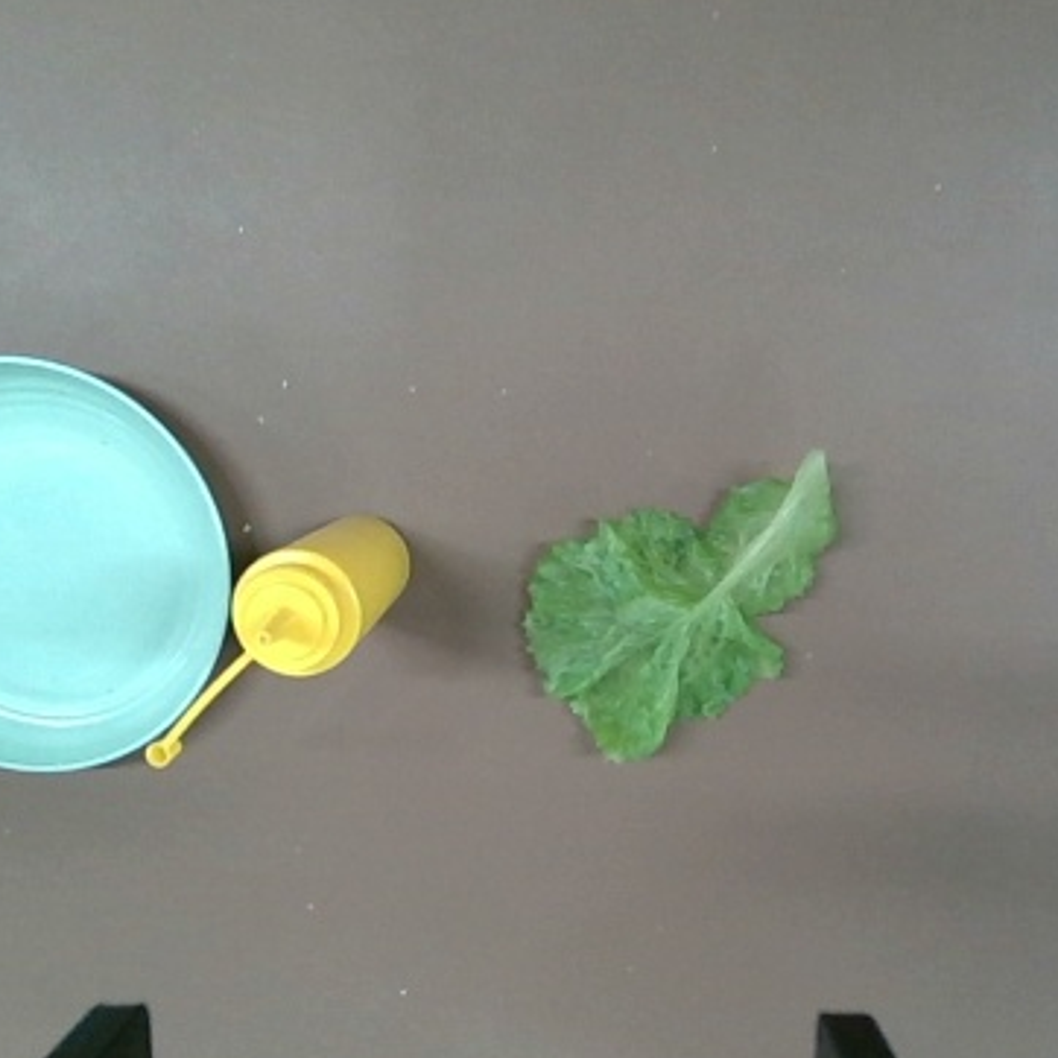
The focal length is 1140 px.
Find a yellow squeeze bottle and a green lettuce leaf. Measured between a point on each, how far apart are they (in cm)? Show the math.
Yellow squeeze bottle: at (320, 594), depth ≈ 40.4 cm
Green lettuce leaf: at (676, 603), depth ≈ 53.4 cm
Gap in the image plane ≈ 13.9 cm
Depth gap = 53.4 - 40.4 = 13.0 cm
Straight-line distance = sqrt(gap in the image plane^2 + depth gap^2) = sqrt(13.9^2 + 13.0^2) = 19.0 cm
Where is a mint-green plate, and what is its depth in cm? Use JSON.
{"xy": [21, 568], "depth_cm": 55.1}
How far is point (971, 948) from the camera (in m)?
0.588
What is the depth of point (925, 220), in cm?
51.5
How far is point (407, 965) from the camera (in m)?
0.597
